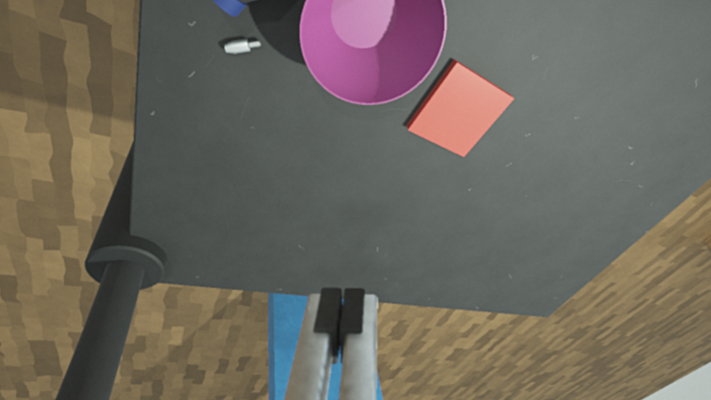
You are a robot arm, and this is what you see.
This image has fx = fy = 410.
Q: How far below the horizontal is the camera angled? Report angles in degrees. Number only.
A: 47
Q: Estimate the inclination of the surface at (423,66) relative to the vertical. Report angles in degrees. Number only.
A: 19
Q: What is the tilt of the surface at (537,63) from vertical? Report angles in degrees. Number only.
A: 90
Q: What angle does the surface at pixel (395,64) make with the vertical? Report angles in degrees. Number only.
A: 32
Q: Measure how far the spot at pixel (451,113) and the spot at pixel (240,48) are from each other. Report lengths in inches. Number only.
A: 9.1
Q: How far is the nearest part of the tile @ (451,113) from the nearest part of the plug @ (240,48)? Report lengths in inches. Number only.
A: 7.0
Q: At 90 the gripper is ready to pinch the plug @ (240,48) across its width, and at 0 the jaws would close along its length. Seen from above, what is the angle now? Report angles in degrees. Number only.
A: 6
